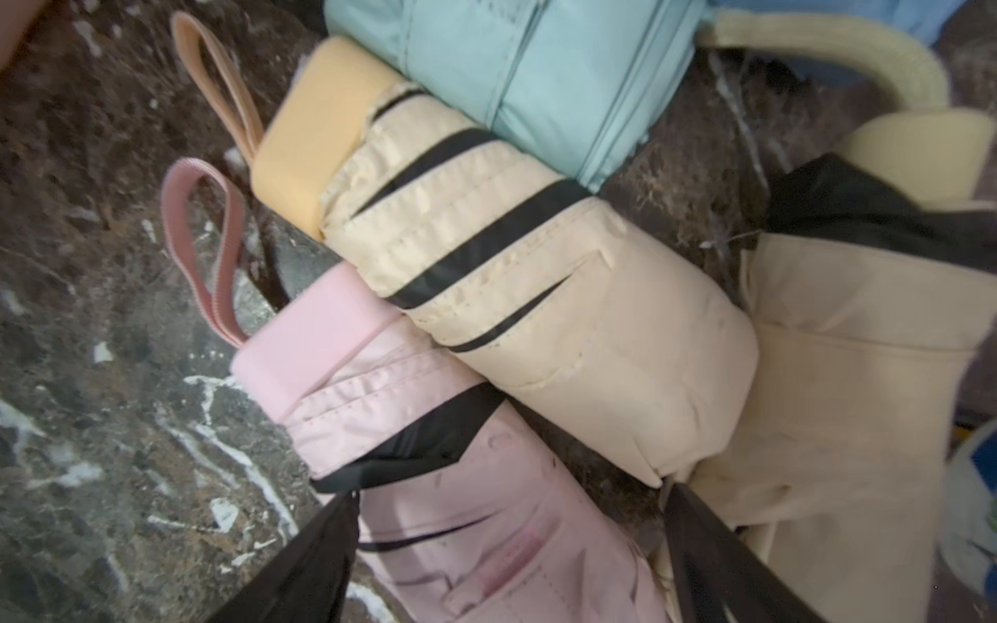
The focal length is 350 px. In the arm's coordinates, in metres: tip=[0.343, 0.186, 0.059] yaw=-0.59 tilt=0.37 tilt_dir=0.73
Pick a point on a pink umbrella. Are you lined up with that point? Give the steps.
Pink umbrella: at (388, 409)
Where the gripper would land: (509, 493)
Offset right in the picture ≈ -0.035 m
Offset up in the picture ≈ 0.022 m
Picture right, in the arm's axes = (cos(yaw), sin(yaw)) = (cos(-0.59), sin(-0.59)) = (0.831, -0.556)
Picture up, in the arm's axes = (-sin(yaw), cos(yaw)) = (0.556, 0.831)
Move = offset right × picture right + offset up × picture up = -0.035 × (0.831, -0.556) + 0.022 × (0.556, 0.831) = (-0.017, 0.038) m
Goal = tip + move = (0.343, 0.186) + (-0.017, 0.038) = (0.326, 0.224) m
Distance to move = √((-0.017)² + 0.038²) = 0.042 m
Lined up (within 0.02 m)? 0.042 ≥ 0.02, so no
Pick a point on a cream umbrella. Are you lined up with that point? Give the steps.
Cream umbrella: at (538, 280)
Where the gripper would land: (509, 493)
Offset right in the picture ≈ 0.007 m
Offset up in the picture ≈ 0.059 m
Picture right, in the arm's axes = (cos(yaw), sin(yaw)) = (cos(-0.59), sin(-0.59)) = (0.831, -0.556)
Picture up, in the arm's axes = (-sin(yaw), cos(yaw)) = (0.556, 0.831)
Move = offset right × picture right + offset up × picture up = 0.007 × (0.831, -0.556) + 0.059 × (0.556, 0.831) = (0.039, 0.045) m
Goal = tip + move = (0.343, 0.186) + (0.039, 0.045) = (0.382, 0.231) m
Distance to move = √(0.039² + 0.045²) = 0.060 m
Lined up (within 0.02 m)? 0.060 ≥ 0.02, so no
